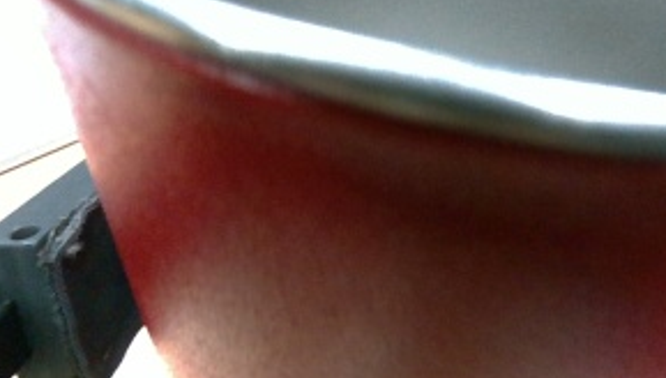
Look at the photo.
Q: the depth at the point at <28, 160>?
A: 8.4 inches, roughly.
Q: Work out how far the point at <17, 102> is from the point at <28, 160>.
A: Looks like 1.3 inches.
Q: What's the camera's distance to the point at <17, 102>?
A: Around 9.0 inches.
Q: the depth at the point at <12, 153>?
A: The point at <12, 153> sits about 8.2 inches away.
Q: Give me the depth of the point at <5, 125>.
A: It's about 8.5 inches away.
Q: distance from the point at <12, 153> to the point at <5, 125>?
A: Roughly 0.6 inches in a straight line.
